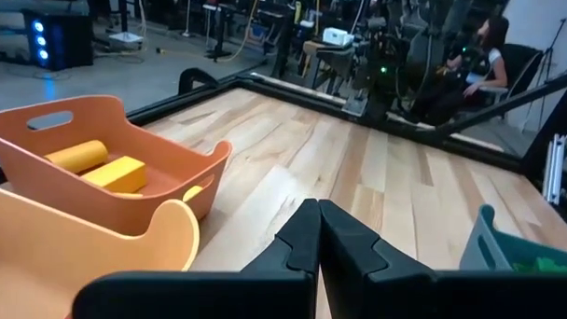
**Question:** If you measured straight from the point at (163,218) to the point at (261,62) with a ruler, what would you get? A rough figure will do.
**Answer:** My estimate is 456 centimeters.

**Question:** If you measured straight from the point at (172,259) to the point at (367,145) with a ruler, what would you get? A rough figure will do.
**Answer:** My estimate is 53 centimeters.

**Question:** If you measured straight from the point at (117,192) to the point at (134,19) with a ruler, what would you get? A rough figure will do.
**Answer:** My estimate is 517 centimeters.

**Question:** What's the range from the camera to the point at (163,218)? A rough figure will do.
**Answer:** 18 centimeters or so.

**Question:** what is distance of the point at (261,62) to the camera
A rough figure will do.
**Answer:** 448 centimeters from the camera.

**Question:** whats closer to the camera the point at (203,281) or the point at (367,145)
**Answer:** The point at (203,281) is nearer.

